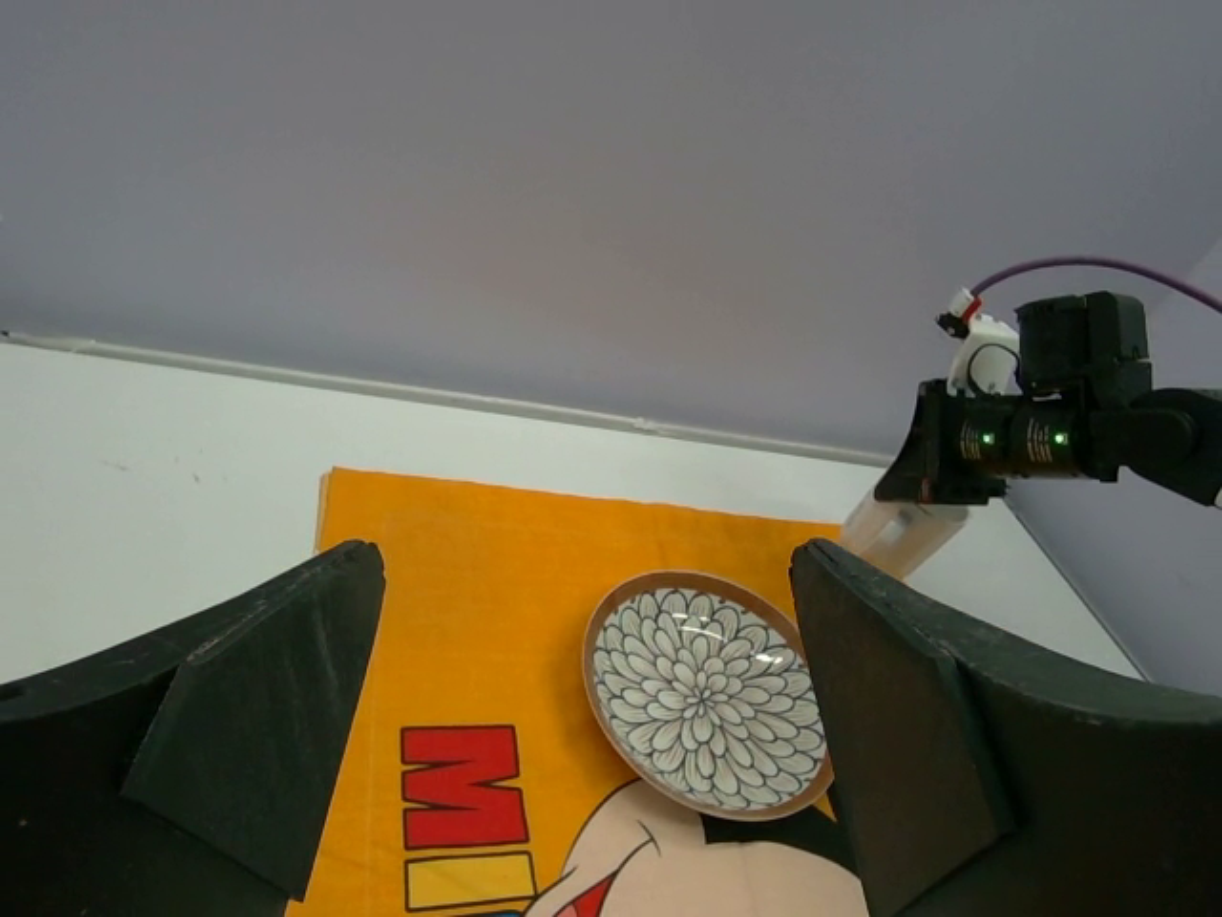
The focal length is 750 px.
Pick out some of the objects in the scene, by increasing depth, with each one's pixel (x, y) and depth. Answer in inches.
plate with flower pattern: [703, 686], 22.4 in
orange cloth: [491, 597], 22.5 in

